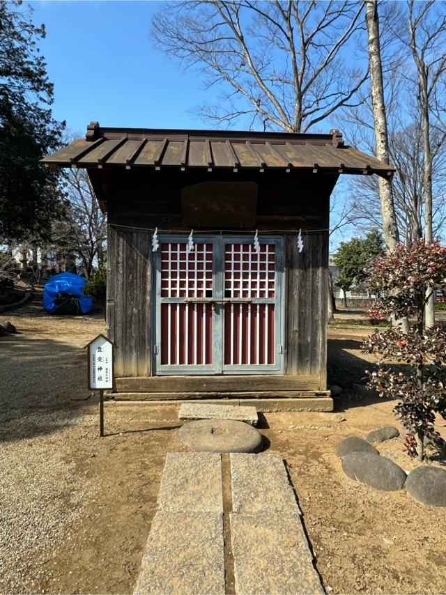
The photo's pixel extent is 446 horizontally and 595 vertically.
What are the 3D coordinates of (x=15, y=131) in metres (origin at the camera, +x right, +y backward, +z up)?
(-9.12, -17.06, 7.31)

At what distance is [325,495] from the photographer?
3.27 m

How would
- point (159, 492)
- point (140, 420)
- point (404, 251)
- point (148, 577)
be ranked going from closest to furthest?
point (148, 577) → point (159, 492) → point (404, 251) → point (140, 420)

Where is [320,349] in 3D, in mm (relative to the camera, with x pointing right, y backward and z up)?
(1412, -5594, -749)

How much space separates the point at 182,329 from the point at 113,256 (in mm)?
1399

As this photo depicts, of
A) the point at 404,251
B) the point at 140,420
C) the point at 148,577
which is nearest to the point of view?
the point at 148,577

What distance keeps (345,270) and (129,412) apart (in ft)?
94.9

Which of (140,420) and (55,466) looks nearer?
(55,466)

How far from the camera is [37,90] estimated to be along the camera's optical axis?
19.0 metres

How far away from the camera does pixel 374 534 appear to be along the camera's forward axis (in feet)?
9.01

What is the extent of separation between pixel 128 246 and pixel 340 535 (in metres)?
4.21

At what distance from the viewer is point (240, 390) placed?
17.9 feet

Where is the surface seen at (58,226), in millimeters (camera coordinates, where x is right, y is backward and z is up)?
(-11349, -26828, 4939)

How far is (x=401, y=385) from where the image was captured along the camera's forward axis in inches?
144

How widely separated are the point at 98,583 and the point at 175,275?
379cm

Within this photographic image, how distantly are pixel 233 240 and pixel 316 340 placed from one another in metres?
1.87

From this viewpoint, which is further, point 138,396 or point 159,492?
point 138,396

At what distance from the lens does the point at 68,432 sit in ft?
14.9

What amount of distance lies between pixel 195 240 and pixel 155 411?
2.41m

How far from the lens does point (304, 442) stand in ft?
14.4

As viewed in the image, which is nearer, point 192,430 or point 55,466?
point 55,466

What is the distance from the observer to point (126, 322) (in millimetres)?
5461

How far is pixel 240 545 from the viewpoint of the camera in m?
2.54
